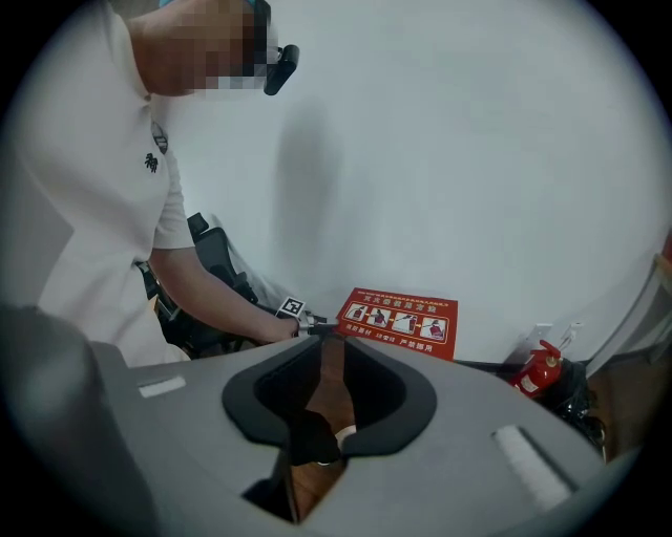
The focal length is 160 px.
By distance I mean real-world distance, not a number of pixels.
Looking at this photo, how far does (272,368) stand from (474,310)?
628 millimetres

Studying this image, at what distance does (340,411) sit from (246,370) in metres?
0.750

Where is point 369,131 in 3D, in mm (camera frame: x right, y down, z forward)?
(81, -341, 325)

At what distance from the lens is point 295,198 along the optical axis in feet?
1.768

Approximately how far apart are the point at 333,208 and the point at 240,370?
49.6 cm

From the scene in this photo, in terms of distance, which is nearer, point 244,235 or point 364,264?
point 364,264

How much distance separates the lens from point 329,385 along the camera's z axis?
2.122ft

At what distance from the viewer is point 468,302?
43.0cm

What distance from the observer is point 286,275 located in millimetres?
837

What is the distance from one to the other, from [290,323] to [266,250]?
51.5cm

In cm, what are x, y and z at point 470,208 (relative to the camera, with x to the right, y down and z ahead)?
(33.1, -14.5, 31.0)

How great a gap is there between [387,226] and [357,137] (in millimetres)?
257

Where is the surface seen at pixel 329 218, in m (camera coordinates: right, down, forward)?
(-0.026, -0.162, 0.521)

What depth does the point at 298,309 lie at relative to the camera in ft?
1.487

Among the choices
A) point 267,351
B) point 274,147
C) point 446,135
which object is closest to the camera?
point 267,351

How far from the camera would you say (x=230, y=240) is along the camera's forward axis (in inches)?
37.63

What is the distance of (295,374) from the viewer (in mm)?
79

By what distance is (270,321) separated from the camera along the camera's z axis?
404mm

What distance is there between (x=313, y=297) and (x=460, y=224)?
0.708 meters

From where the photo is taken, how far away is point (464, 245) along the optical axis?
36.2 centimetres

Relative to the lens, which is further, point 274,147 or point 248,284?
point 248,284

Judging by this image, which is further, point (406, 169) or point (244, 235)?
point (244, 235)

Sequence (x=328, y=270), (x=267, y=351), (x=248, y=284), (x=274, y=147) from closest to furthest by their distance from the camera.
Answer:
(x=267, y=351) → (x=274, y=147) → (x=328, y=270) → (x=248, y=284)
